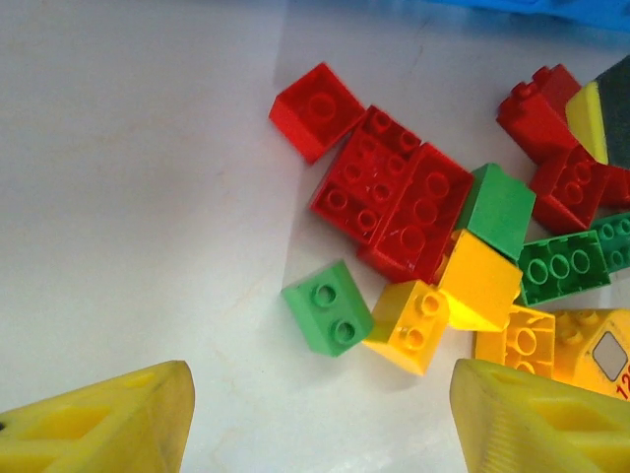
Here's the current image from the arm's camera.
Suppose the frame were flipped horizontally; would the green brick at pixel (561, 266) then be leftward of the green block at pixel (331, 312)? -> Yes
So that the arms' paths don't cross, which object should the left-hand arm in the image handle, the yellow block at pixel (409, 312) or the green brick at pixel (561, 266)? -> The yellow block
